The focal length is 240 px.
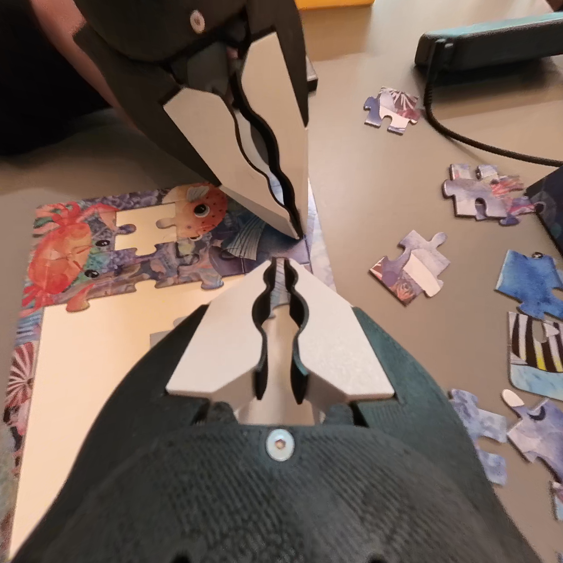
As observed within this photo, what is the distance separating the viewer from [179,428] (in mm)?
56

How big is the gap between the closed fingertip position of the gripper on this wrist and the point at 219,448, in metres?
0.12

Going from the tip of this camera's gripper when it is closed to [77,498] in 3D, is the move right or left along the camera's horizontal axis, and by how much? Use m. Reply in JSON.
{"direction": "left", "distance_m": 0.039}

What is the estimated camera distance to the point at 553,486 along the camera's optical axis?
125 millimetres

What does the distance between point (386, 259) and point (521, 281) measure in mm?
90

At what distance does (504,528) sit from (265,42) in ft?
0.57

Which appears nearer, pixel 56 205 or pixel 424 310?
pixel 424 310

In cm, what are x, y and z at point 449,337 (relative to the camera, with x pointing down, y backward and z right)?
(3.6, -15.2, 10.8)

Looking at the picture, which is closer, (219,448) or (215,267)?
(219,448)

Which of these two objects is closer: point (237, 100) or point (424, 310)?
point (237, 100)

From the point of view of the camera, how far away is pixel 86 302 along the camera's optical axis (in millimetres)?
164

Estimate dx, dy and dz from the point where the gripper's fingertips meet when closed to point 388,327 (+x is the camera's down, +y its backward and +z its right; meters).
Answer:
(0.045, -0.002, 0.070)

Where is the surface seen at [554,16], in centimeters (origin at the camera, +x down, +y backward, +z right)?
(-20.9, -18.6, 21.5)

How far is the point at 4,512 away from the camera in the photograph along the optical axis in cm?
12.9

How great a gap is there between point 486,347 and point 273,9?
0.704 feet

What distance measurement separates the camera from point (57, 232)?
0.594 ft

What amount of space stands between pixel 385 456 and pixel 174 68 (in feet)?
0.51

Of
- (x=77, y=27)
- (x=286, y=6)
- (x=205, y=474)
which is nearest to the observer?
(x=205, y=474)

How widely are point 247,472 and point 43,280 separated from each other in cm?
21.0

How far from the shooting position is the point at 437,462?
0.166 feet

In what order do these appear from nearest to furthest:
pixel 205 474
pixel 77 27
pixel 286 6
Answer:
pixel 205 474, pixel 286 6, pixel 77 27

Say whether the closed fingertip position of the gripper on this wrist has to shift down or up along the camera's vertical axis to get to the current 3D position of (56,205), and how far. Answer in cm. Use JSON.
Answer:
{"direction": "up", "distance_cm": 4.6}

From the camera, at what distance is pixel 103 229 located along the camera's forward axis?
0.18m

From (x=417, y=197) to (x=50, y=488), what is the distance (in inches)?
11.83

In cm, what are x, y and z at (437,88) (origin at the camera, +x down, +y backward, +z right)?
(-17.5, -21.5, 14.2)

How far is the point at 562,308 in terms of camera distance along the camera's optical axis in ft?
0.50

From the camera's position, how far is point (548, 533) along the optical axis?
120 millimetres
